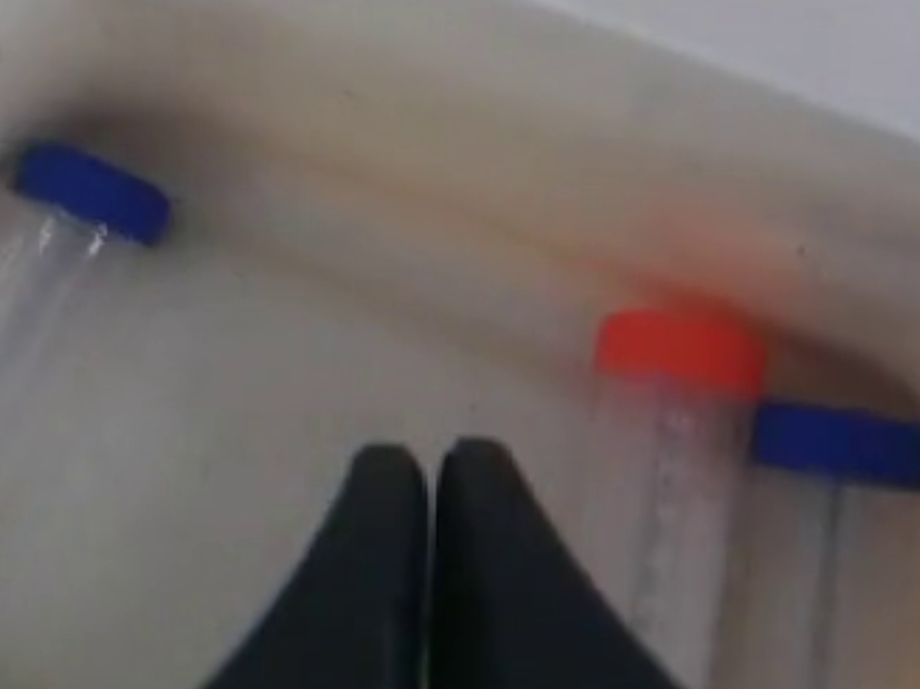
Q: If this image had been mistakenly mirrored left-to-right, on which side of the orange-red cap seen at (x=704, y=347) would the blue cap seen at (x=54, y=175) appear, left or right?
A: right
Q: If the photo were cut along a vertical line running between the blue cap seen at (x=54, y=175) and the orange-red cap seen at (x=704, y=347), which piece would hold the orange-red cap seen at (x=704, y=347), the right or left one?
A: right
